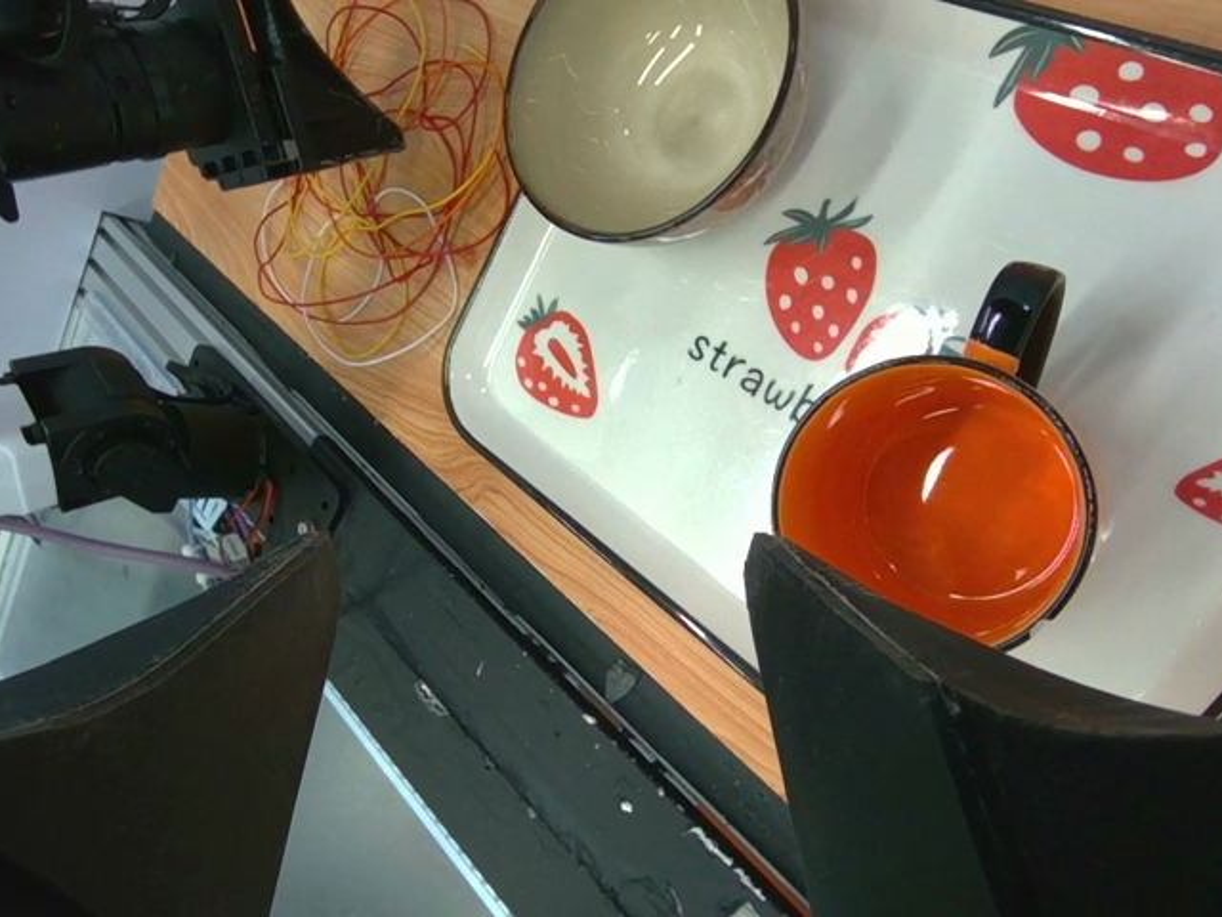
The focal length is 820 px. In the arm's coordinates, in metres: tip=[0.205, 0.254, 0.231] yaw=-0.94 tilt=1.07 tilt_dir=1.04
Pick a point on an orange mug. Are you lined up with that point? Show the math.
Orange mug: at (936, 497)
Going straight down, the gripper lands at: (847, 524)
Gap right in the picture ~ 0.026 m
Gap up in the picture ~ 0.010 m
Picture right, in the arm's axes = (cos(yaw), sin(yaw)) = (cos(-0.94), sin(-0.94)) = (0.590, -0.808)
Picture up, in the arm's axes = (-sin(yaw), cos(yaw)) = (0.808, 0.590)
Move = gap right * picture right + gap up * picture up = 0.026 * (0.590, -0.808) + 0.010 * (0.808, 0.590) = (0.023, -0.015) m
New position = tip + move = (0.205, 0.254) + (0.023, -0.015) = (0.228, 0.239) m
Distance to move = sqrt(0.023**2 + (-0.015)**2) = 0.027 m
Lined up (within 0.02 m)? 0.027 >= 0.02, so no
